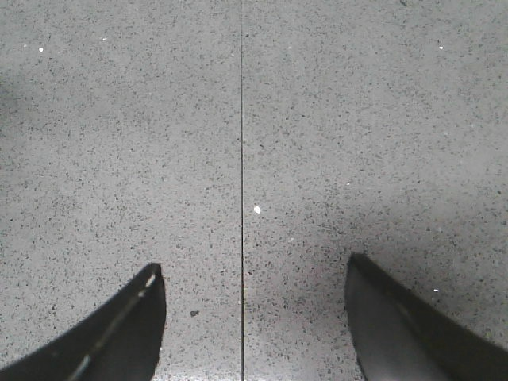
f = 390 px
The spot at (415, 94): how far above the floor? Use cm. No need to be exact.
It's 0 cm up.
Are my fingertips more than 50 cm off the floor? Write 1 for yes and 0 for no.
0
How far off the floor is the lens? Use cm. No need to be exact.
It's 33 cm up.
